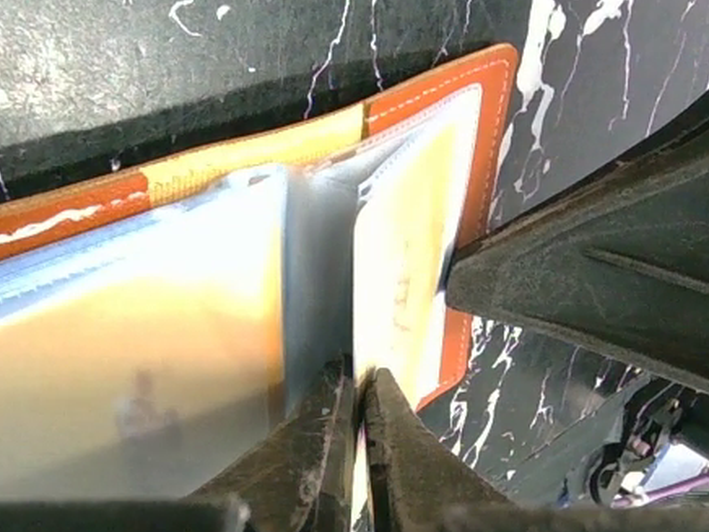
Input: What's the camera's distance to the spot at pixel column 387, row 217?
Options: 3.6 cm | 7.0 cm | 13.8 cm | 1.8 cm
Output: 13.8 cm
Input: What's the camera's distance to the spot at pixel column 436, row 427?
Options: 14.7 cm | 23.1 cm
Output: 23.1 cm
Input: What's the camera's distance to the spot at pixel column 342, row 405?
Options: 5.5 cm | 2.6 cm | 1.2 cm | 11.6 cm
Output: 11.6 cm
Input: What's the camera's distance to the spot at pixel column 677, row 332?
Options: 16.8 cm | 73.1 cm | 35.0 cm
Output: 16.8 cm
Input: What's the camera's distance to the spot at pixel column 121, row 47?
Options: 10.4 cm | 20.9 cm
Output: 10.4 cm
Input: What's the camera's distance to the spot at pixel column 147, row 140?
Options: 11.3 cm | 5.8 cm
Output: 11.3 cm
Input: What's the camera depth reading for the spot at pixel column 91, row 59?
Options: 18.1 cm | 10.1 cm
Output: 10.1 cm
